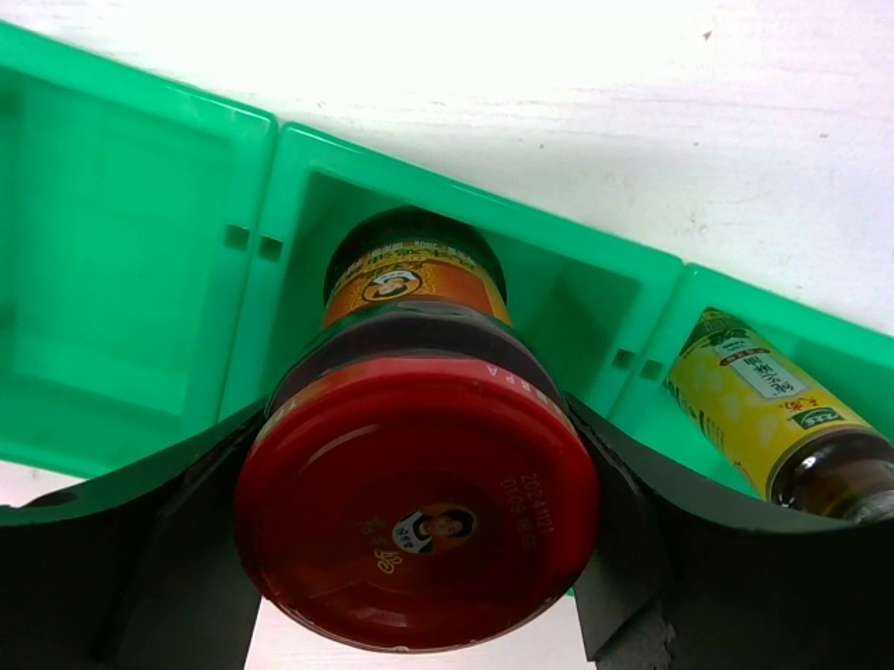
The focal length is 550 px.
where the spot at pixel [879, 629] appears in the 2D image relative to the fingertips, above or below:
below
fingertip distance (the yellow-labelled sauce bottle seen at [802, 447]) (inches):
4.3
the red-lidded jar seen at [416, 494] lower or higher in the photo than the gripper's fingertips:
lower
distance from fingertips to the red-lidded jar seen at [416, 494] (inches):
2.3
